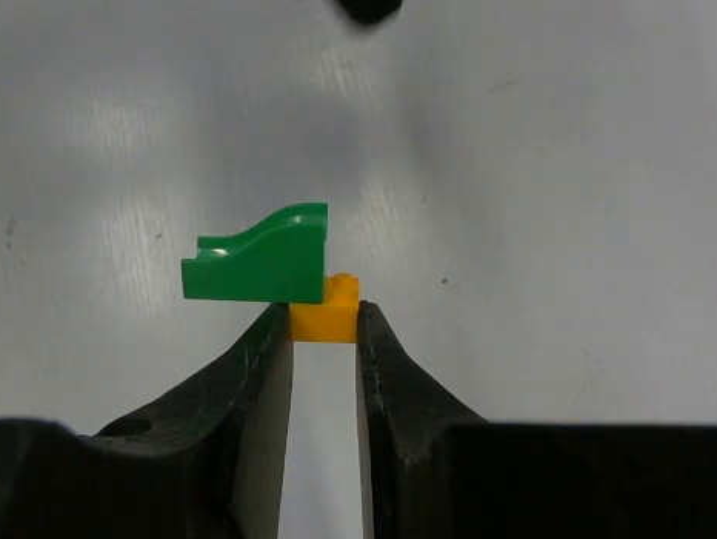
If I'm looking through this camera, how far away is point (683, 362) in inches?
13.8
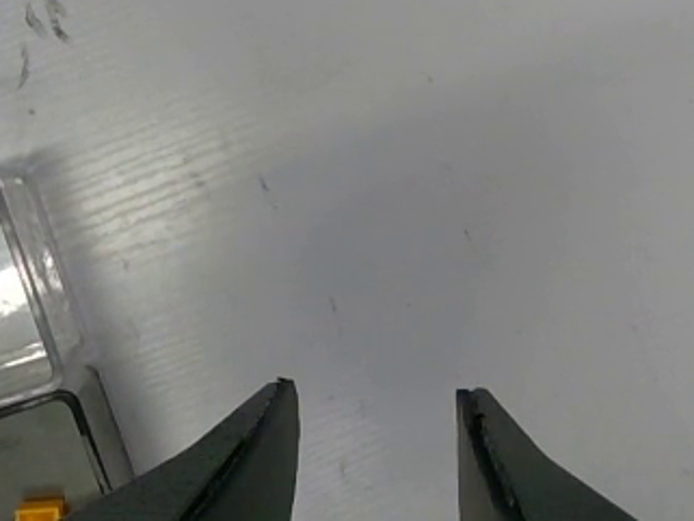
If I'm looking through this camera, how far away is point (636, 249) in inches?
14.5
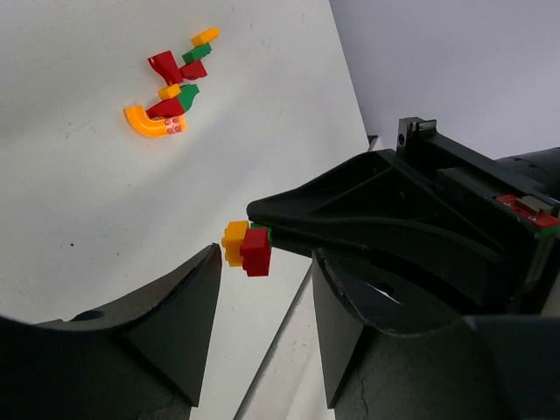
If I'm looking through this camera, how far away is point (199, 381) in inches?
4.5
